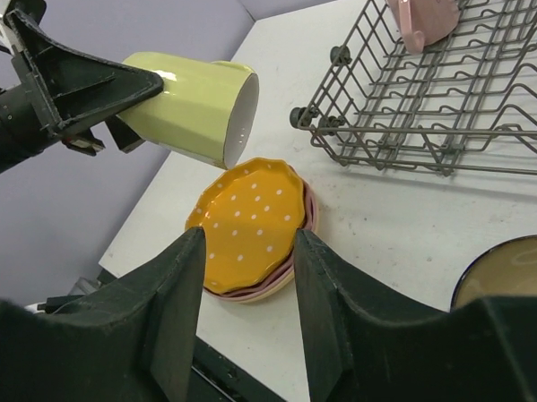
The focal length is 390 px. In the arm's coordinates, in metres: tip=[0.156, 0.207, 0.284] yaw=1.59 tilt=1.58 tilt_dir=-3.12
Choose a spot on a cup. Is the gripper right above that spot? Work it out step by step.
Cup: at (194, 119)
Spot straight below the gripper: (447, 386)
Offset right in the image ≈ -0.076 m
Offset up in the image ≈ 0.148 m
Image right, in the arm's axes = (cos(yaw), sin(yaw)) = (cos(1.59), sin(1.59)) = (-0.019, 1.000)
Image up, in the arm's axes = (-sin(yaw), cos(yaw)) = (-1.000, -0.019)
Move = offset right × image right + offset up × image up = -0.076 × (-0.019, 1.000) + 0.148 × (-1.000, -0.019) = (-0.147, -0.079) m
Goal = tip + move = (0.156, 0.207) + (-0.147, -0.079) = (0.009, 0.128) m
Length of the move = √((-0.147)² + (-0.079)²) = 0.167 m
Lined up (within 0.02 m)? 0.167 ≥ 0.02, so no
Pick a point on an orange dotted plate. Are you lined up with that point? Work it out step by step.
Orange dotted plate: at (249, 213)
Spot straight below the gripper: (447, 386)
Offset right in the image ≈ -0.178 m
Offset up in the image ≈ 0.230 m
Image right, in the arm's axes = (cos(yaw), sin(yaw)) = (cos(1.59), sin(1.59)) = (-0.019, 1.000)
Image up, in the arm's axes = (-sin(yaw), cos(yaw)) = (-1.000, -0.019)
Move = offset right × image right + offset up × image up = -0.178 × (-0.019, 1.000) + 0.230 × (-1.000, -0.019) = (-0.227, -0.182) m
Goal = tip + move = (0.156, 0.207) + (-0.227, -0.182) = (-0.071, 0.025) m
Length of the move = √((-0.227)² + (-0.182)²) = 0.291 m
Lined up (within 0.02 m)? 0.291 ≥ 0.02, so no
